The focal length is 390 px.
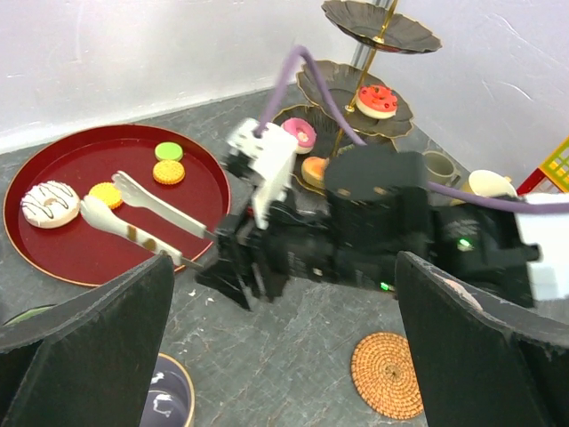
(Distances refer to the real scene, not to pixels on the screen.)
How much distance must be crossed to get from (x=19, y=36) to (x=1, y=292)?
0.342 m

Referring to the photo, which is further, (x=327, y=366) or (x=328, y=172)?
(x=327, y=366)

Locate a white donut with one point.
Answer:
[47,200]

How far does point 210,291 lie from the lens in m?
0.512

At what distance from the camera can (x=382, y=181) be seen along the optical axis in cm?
24.0

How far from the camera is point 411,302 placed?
0.130 meters

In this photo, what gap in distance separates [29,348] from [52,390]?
0.037 ft

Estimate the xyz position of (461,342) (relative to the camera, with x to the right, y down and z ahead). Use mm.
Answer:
(44, 32, 93)

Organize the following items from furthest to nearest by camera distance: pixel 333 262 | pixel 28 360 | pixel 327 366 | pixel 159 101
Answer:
pixel 159 101
pixel 327 366
pixel 333 262
pixel 28 360

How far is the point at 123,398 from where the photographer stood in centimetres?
10.3

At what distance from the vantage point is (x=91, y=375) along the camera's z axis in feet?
0.283

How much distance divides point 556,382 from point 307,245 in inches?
9.82

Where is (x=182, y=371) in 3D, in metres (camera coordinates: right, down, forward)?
(-0.090, 0.139, 0.338)

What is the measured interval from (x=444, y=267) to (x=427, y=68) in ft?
2.248

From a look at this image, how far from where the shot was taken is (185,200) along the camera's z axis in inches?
23.40

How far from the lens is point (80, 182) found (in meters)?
0.578

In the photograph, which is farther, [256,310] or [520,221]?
[256,310]

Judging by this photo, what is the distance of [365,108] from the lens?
611mm
